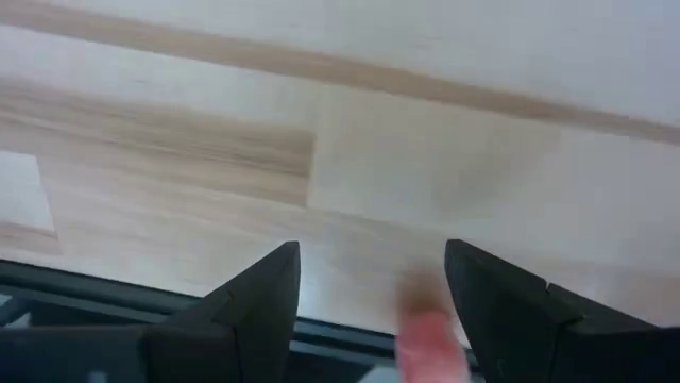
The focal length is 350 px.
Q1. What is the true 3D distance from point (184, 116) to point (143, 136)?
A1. About 1.8 centimeters, straight-line.

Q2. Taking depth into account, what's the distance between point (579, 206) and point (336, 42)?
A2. Somewhere around 9.7 centimeters.

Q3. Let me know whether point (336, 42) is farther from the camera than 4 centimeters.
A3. Yes

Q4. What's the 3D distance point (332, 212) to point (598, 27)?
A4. Looks like 9.5 centimeters.

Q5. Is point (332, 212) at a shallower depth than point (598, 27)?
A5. No

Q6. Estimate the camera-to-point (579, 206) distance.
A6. It's roughly 11.6 centimeters from the lens.

